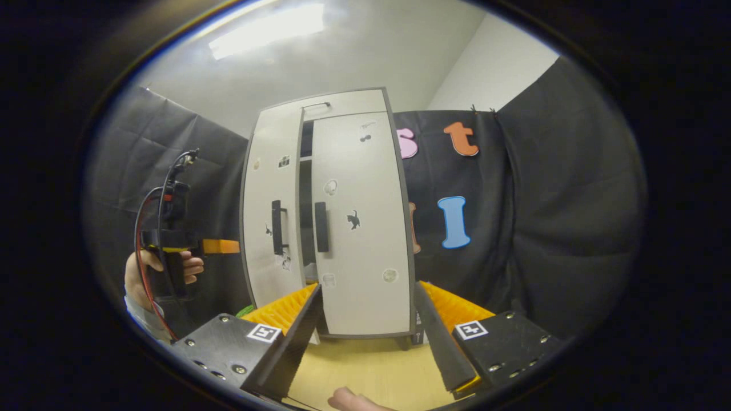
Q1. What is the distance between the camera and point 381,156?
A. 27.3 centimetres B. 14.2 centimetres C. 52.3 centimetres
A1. C

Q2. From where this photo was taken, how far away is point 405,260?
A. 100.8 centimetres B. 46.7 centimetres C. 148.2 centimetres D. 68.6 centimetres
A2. B

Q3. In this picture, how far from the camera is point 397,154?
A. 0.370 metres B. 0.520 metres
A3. B

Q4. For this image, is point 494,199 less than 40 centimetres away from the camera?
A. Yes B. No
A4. B

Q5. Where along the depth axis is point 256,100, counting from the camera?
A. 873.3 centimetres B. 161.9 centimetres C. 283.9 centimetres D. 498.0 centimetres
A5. B

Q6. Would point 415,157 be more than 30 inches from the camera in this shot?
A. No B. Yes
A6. B

